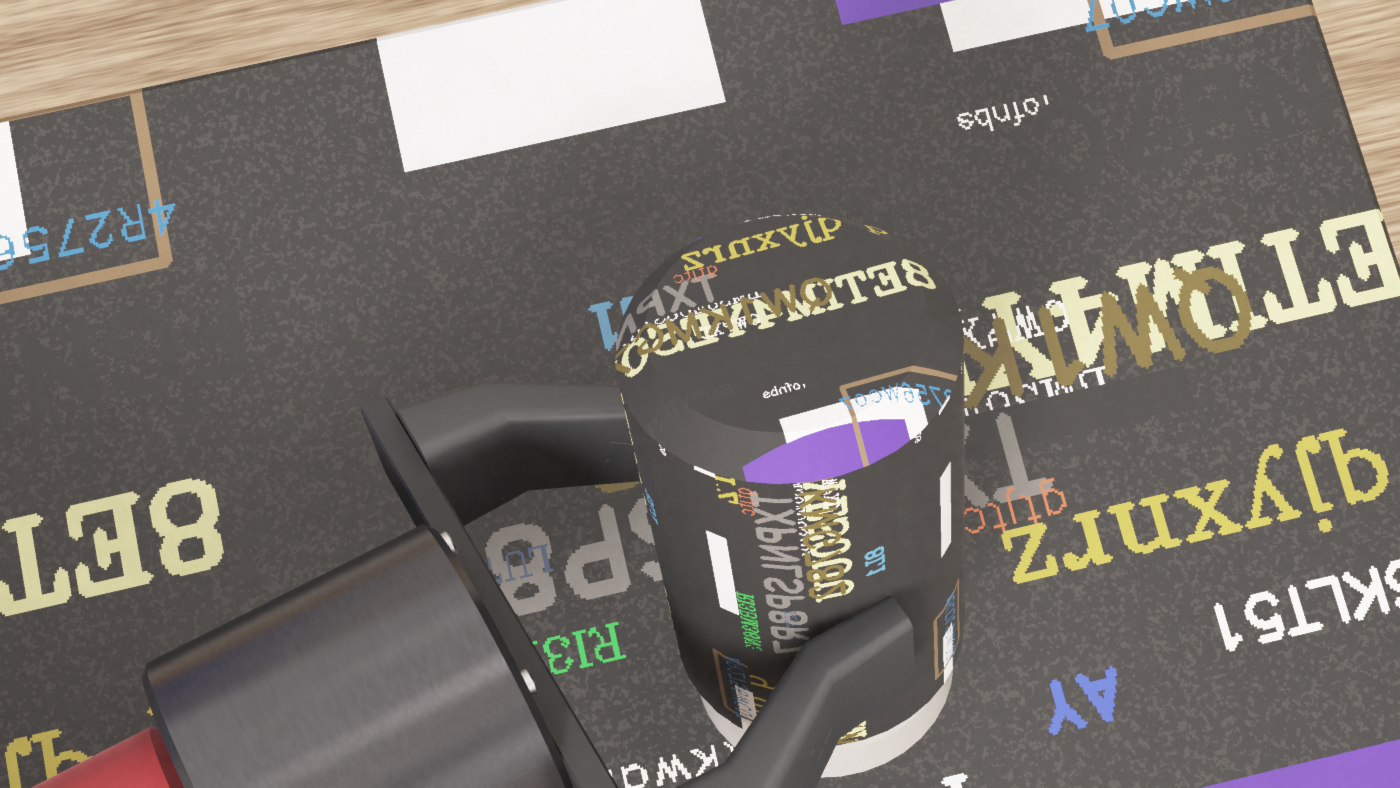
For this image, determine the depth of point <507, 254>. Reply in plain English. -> Roughly 50.3 cm from the viewpoint.
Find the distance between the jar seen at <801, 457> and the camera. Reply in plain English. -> Its depth is about 31.9 cm.
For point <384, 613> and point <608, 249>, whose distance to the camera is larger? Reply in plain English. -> Looks like point <608, 249>.
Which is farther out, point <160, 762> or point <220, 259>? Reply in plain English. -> Point <220, 259>, it's more distant.
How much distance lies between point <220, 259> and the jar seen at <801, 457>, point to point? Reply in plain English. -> Approximately 23.4 cm.
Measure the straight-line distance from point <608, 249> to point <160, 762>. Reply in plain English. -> Roughly 20.6 cm in a straight line.
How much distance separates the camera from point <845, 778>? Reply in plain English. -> Somewhere near 47.4 cm.
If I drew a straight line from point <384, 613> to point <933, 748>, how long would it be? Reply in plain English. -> The distance is about 18.3 cm.
